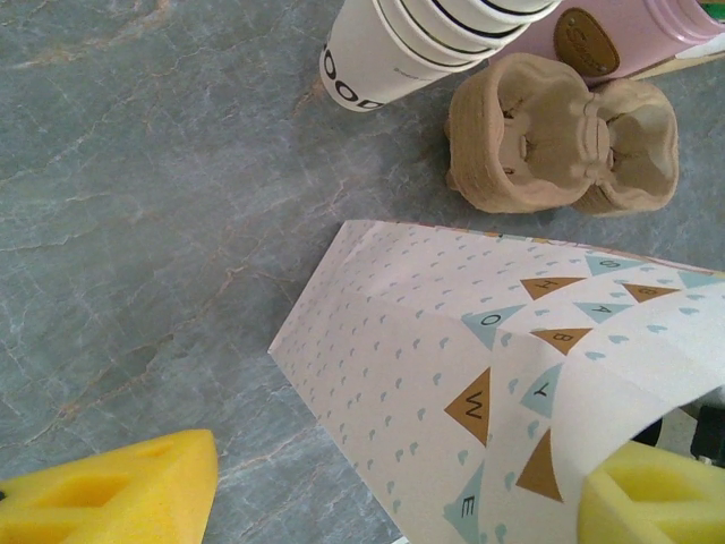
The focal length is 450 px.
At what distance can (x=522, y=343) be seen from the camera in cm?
9.2

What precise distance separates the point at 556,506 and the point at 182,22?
33.2cm

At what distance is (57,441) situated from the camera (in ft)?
0.85

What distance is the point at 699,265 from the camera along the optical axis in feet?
1.74

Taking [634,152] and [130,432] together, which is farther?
[634,152]

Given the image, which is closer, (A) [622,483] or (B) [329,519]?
(A) [622,483]

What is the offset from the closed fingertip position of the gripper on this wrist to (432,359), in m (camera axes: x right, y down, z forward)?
(0.019, -0.011, 0.026)

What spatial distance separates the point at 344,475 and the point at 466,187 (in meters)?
0.23

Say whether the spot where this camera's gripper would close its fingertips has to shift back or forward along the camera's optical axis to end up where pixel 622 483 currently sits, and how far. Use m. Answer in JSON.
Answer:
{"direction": "back", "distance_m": 0.024}

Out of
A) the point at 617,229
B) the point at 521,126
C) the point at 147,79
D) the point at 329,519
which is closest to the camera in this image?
the point at 147,79

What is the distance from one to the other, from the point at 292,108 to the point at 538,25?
0.20m

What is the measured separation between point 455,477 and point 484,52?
0.703 feet

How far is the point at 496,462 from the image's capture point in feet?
0.28

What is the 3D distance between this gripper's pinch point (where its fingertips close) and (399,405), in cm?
3.2

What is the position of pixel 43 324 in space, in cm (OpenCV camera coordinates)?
(-18.3, 3.0, 25.8)

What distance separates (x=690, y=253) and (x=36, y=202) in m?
0.64

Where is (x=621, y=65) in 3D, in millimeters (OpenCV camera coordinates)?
(195, -153, 325)

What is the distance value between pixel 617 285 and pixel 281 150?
26.2cm

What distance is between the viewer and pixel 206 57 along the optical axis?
0.973 feet

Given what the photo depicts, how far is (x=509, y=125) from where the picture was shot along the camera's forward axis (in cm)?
35.6

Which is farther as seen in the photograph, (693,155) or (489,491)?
(693,155)

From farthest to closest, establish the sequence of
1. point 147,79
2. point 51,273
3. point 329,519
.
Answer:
point 329,519, point 147,79, point 51,273

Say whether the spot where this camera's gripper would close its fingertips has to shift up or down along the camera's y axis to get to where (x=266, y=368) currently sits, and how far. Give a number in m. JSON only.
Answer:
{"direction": "down", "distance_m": 0.033}

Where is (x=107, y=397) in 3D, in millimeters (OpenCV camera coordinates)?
(-153, 76, 271)

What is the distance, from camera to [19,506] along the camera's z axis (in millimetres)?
62

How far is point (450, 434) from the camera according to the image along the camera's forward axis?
0.10m

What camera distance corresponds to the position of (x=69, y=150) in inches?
10.39
